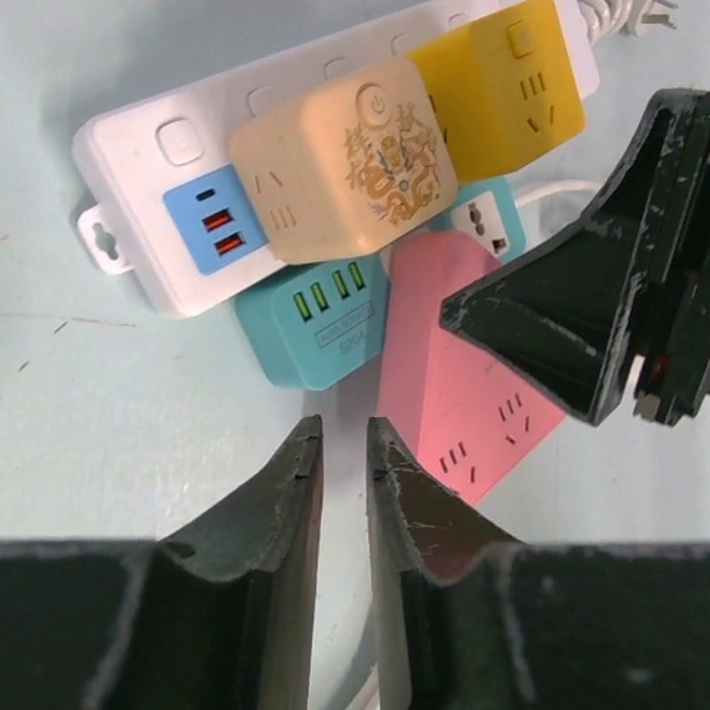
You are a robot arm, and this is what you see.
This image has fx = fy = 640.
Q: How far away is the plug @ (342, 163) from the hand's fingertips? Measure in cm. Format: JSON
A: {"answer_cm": 10.0}
